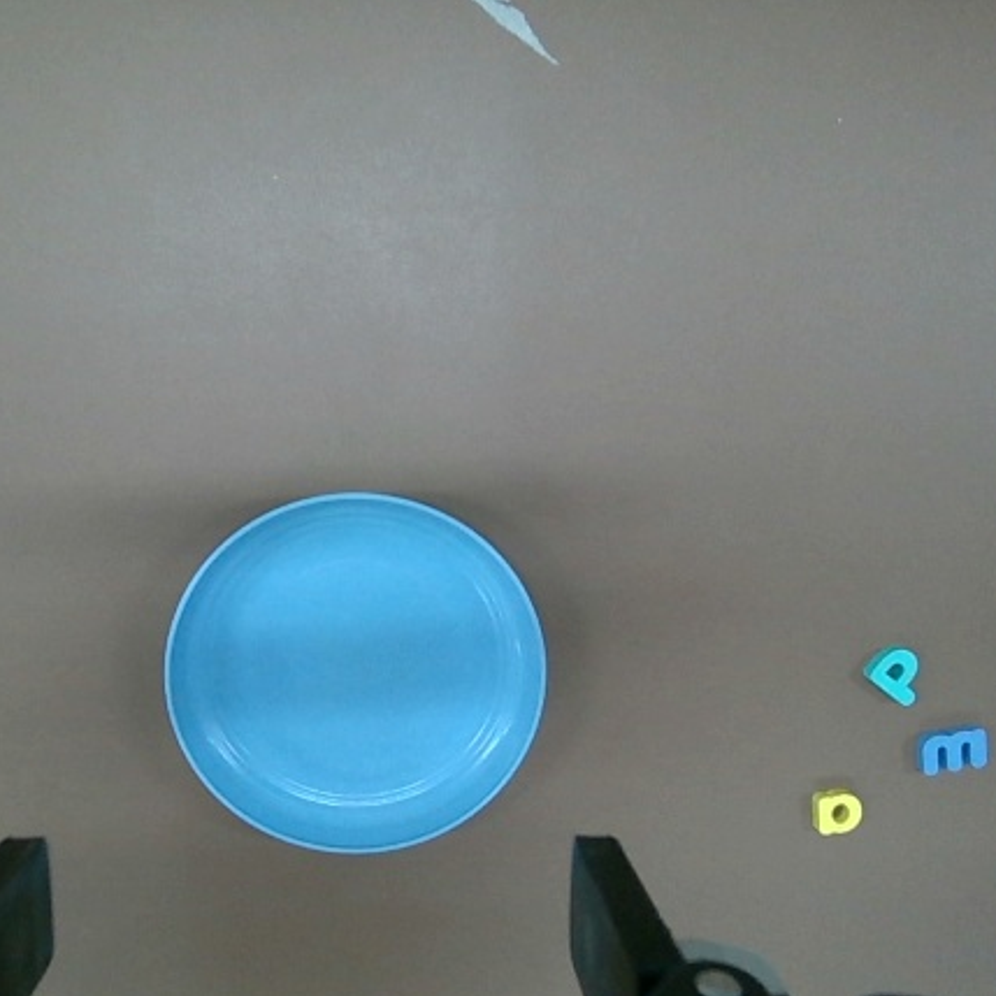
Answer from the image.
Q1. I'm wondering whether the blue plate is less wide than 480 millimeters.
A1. Yes

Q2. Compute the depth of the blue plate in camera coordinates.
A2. 486 millimeters

